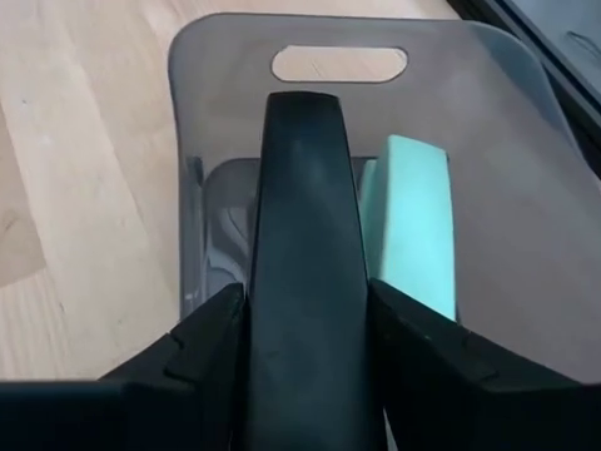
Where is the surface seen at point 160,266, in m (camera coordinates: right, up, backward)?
(-0.065, -0.019, -0.184)

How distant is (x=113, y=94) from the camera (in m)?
0.220

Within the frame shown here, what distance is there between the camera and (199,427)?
5.9 centimetres

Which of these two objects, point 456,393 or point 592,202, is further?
point 592,202

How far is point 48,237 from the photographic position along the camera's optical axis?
180 mm

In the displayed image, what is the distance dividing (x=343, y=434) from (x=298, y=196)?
0.208 ft

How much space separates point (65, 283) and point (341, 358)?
0.142 m

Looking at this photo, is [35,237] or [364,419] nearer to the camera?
[364,419]

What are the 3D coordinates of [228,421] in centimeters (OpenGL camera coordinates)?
(-1.4, -3.9, -8.0)

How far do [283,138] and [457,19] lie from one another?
8.91 inches

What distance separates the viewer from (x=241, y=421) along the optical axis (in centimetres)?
7.9

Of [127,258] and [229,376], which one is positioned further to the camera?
[127,258]

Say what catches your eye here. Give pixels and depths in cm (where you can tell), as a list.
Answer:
- grey bin (234, 75)
- black stapler (312, 262): 10.3 cm
- mint stapler (410, 214): 16.1 cm

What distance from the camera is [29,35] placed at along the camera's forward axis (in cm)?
22.7

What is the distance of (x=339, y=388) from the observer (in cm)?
8.4

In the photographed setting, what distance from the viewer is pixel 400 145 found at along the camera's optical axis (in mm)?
184

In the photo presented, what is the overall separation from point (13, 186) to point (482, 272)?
238 millimetres

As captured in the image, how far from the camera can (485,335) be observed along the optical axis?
0.201 meters
